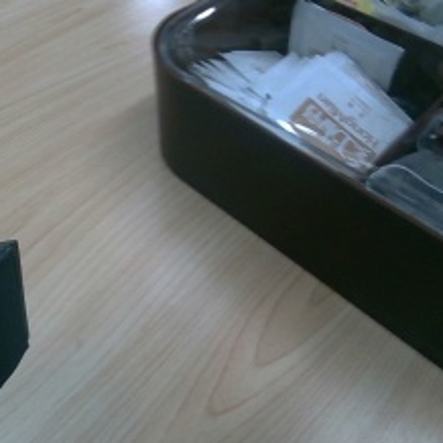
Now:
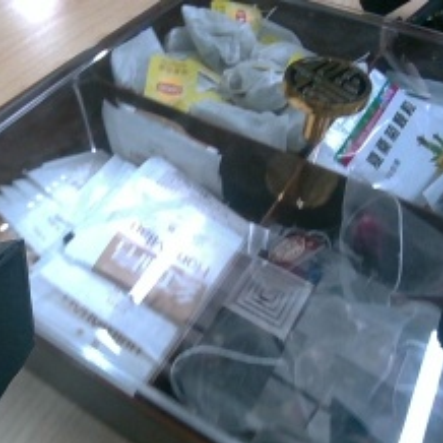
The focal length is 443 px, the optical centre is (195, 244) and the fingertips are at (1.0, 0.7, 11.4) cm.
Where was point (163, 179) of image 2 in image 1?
[344, 68]
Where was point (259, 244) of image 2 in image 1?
[426, 125]
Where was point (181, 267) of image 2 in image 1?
[356, 135]
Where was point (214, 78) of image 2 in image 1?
out of view
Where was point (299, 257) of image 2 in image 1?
out of view
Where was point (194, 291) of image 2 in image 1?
[365, 154]
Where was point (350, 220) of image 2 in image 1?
out of view
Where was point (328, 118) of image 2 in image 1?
out of view
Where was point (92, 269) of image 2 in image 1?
[289, 120]
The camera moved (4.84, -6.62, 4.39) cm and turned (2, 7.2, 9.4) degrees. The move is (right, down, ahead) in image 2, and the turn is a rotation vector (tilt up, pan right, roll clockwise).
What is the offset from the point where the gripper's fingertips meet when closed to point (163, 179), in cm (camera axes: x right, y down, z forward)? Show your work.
In image 1: (344, 68)
Lens distortion: small
Corrected for the turn = (344, 68) rotated by (-2, -7.2, -9.4) degrees = (255, 74)
Parallax in y = 74 - 179 = -105 px
Pixels from centre = 74 - 244 = -170 px
Depth = (focal length · move down - pixels from centre · move ahead) / parallax = (443 · (-6.62) - (-170) · 4.39) / (-105) = (-2932.66 - (-746.3)) / (-105) = -2186.36 / (-105) = 20.8 cm
Right of the camera = (x - centre x) · depth / focal length = (163 - 195) · 20.8 / 443 = -1.5 cm
Down from the camera = (y - centre y) · depth / focal length = (179 - 244) · 20.8 / 443 = -3.1 cm
From the fingertips = (right, down, depth) - fingertips = (-1.5, -3.1, 20.8) - (1.0, 0.7, 11.4) = (-2.5, -3.8, 9.4) cm
Between the fingers? no
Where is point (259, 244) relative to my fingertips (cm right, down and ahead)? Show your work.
In image 1: (426, 125)
Lens distortion: small
Corrected for the turn = (426, 125) rotated by (-2, -7.2, -9.4) degrees = (338, 118)
Parallax in y = 118 - 244 = -126 px
Pixels from centre = 118 - 244 = -126 px
Depth = (focal length · move down - pixels from centre · move ahead) / parallax = (443 · (-6.62) - (-126) · 4.39) / (-126) = (-2932.66 - (-553.14)) / (-126) = -2379.52 / (-126) = 18.9 cm
Right of the camera = (x - centre x) · depth / focal length = (259 - 195) · 18.9 / 443 = 2.7 cm
Down from the camera = (y - centre y) · depth / focal length = (244 - 244) · 18.9 / 443 = 0.0 cm
From the fingertips = (right, down, depth) - fingertips = (2.7, 0.0, 18.9) - (1.0, 0.7, 11.4) = (1.7, -0.7, 7.5) cm
Between the fingers? no
